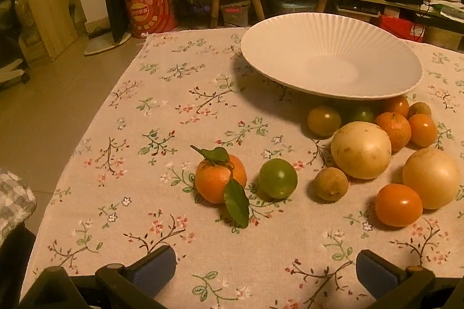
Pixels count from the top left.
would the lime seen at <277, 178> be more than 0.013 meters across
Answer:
yes
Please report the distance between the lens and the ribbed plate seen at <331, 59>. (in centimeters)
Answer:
roughly 33.2 centimeters
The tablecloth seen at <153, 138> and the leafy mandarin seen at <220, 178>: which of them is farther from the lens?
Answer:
the tablecloth
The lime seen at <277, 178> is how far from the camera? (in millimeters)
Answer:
roughly 204 millimeters
